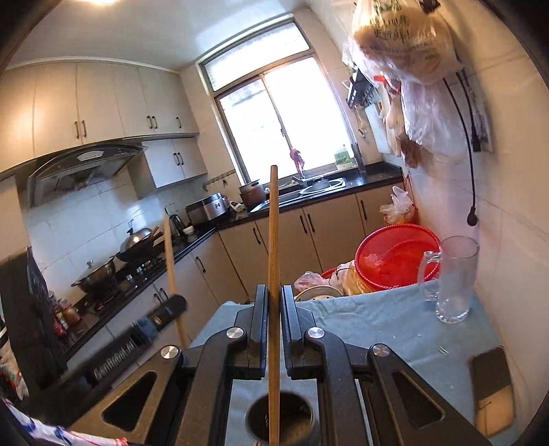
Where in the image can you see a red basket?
column 398, row 257
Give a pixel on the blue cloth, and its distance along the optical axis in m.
column 388, row 326, 0.35 metres
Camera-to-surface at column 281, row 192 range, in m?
roughly 1.92 metres
